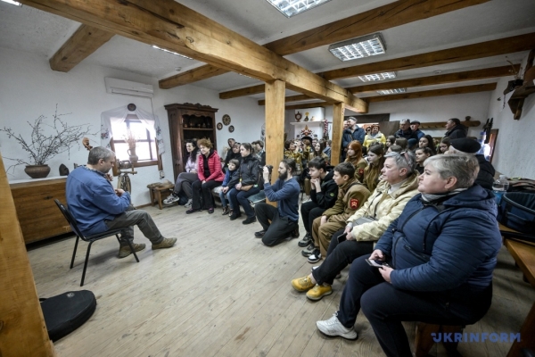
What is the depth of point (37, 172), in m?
2.768
